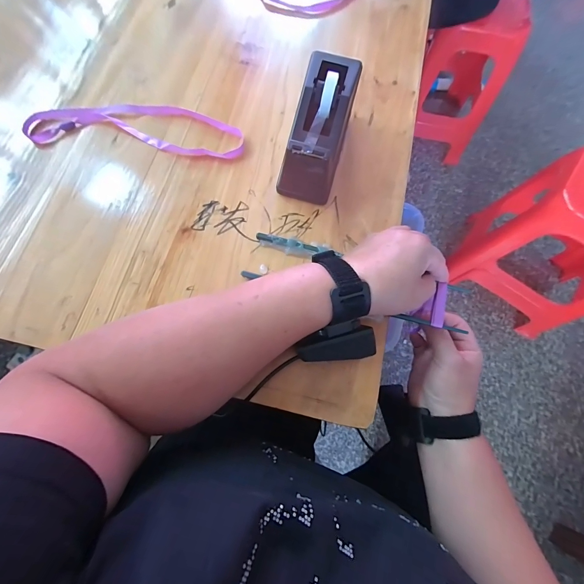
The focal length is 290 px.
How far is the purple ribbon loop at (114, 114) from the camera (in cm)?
36.0
